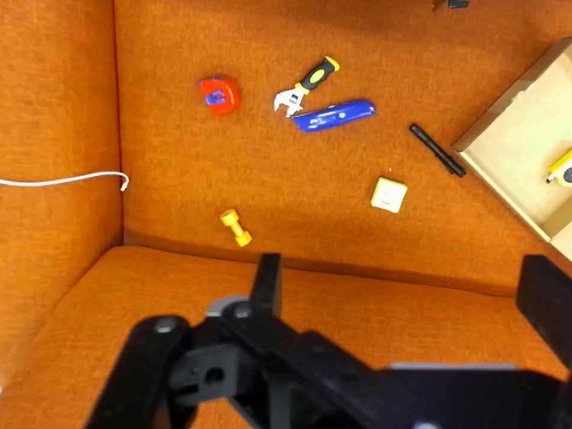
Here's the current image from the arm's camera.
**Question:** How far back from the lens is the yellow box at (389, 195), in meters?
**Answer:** 0.782 meters

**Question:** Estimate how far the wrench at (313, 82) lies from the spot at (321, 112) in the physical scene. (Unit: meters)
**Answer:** 0.051 meters

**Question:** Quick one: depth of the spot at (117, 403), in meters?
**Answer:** 0.086 meters

